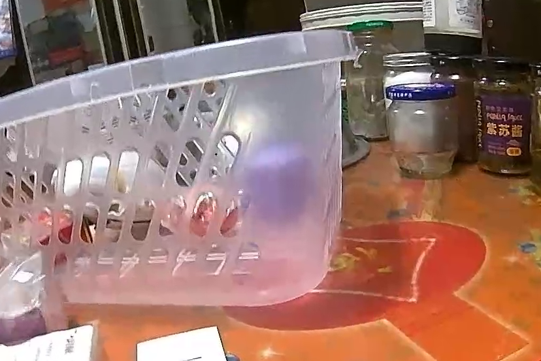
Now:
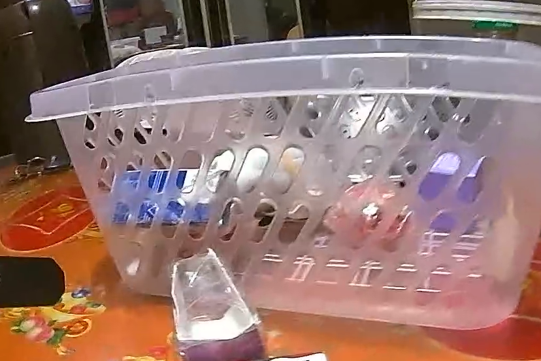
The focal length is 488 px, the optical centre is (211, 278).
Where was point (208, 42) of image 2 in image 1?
hidden
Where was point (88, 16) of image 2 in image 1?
[12, 58]
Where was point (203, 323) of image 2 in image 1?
[2, 308]
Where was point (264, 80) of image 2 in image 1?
[37, 105]
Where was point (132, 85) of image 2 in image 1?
out of view
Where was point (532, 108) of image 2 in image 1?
[261, 83]
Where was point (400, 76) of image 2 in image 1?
[130, 80]
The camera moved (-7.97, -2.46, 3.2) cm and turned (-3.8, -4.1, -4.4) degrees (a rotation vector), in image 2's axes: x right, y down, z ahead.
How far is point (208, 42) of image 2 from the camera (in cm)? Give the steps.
Match in image 1: hidden, so can't triangulate
Depth ≈ 117.6 cm
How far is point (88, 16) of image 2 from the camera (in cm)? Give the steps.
Match in image 1: (12, 58)
Lens distortion: too large to triangulate
Depth ≈ 99.6 cm
